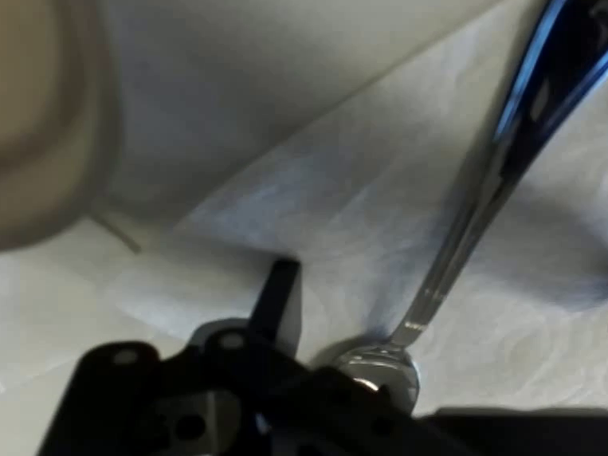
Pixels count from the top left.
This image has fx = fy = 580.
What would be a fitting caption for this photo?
A robot gripper hovers near a shiny spoon resting on pale, crinkled paper or cloth.
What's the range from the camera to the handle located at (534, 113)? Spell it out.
Eleven centimetres.
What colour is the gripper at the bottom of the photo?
The gripper is black.
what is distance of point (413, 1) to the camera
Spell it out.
Ten centimetres.
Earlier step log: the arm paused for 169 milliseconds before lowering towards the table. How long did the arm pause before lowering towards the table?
The arm paused for 169 milliseconds.
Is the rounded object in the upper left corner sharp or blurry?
It is blurry and out of focus.
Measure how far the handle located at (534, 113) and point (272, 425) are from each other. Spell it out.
Eight centimetres.
